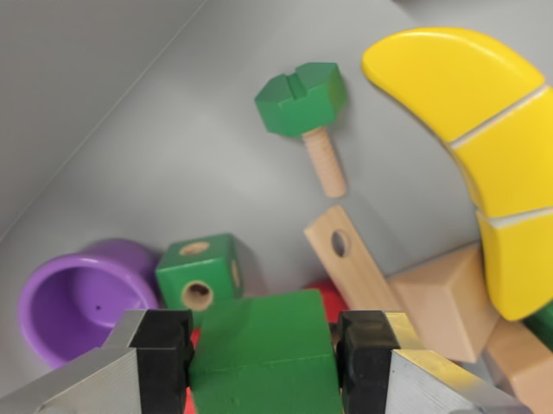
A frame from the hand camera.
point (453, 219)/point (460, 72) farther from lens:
Point (453, 219).
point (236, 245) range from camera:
0.22 m.
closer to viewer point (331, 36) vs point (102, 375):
Point (102, 375).
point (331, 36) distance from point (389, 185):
0.07 m.
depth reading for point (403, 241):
0.22 m.
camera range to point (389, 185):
0.21 m.
